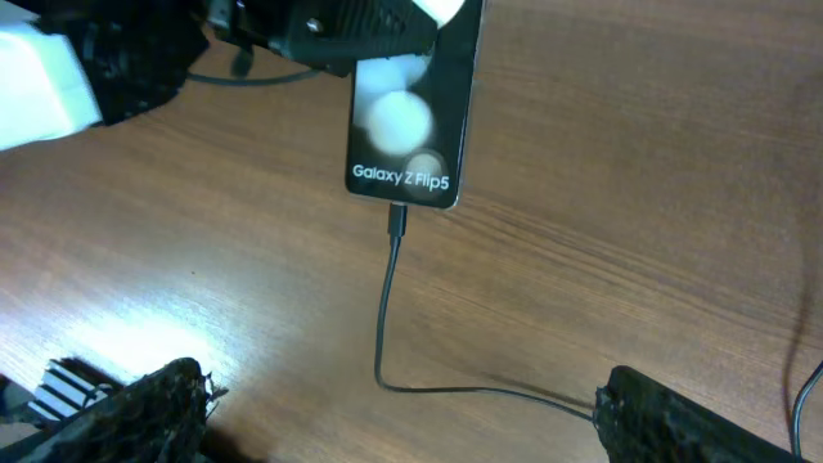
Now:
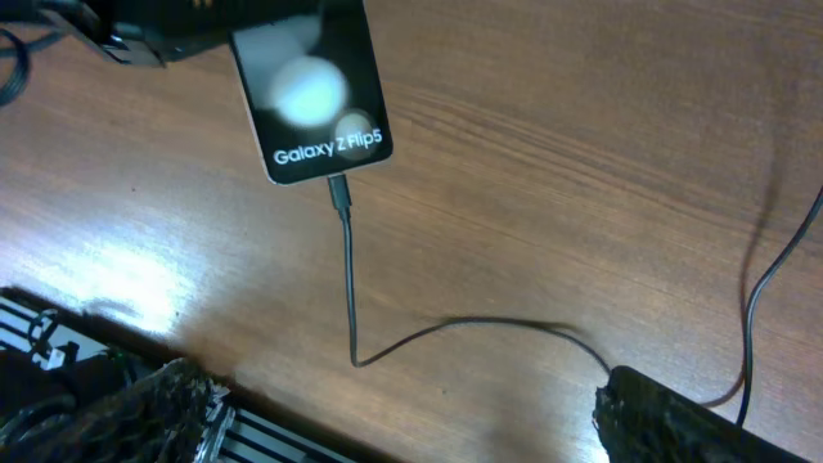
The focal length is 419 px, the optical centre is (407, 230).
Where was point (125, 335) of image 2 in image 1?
hidden
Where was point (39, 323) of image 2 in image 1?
[93, 396]
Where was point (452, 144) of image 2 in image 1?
[487, 242]
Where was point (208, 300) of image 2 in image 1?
[250, 380]
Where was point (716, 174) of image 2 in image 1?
[746, 278]
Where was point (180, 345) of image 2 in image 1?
[220, 425]
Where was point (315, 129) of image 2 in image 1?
moved
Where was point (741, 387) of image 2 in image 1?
out of view
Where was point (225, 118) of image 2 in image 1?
[282, 212]
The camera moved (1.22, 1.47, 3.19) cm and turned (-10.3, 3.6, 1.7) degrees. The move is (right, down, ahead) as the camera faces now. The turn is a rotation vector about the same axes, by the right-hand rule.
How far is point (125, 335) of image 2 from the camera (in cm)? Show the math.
Match in image 1: hidden, so can't triangulate
Depth by eye ≈ 46.6 cm
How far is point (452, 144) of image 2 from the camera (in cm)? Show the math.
Match in image 1: (487, 242)
Lens distortion: small
Corrected for the turn = (487, 242) rotated by (10.3, -3.6, -1.7) degrees = (460, 164)
Shift in y = 164 − 144 = 20 px
Pixels from centre = 164 − 230 = -66 px
Depth = (focal length × move down − pixels from centre × move ahead) ÷ shift = (419 × 1.47 − (-66) × 3.19) ÷ 20 = (615.93 − (-210.54)) ÷ 20 = 826.47 ÷ 20 = 41.3 cm
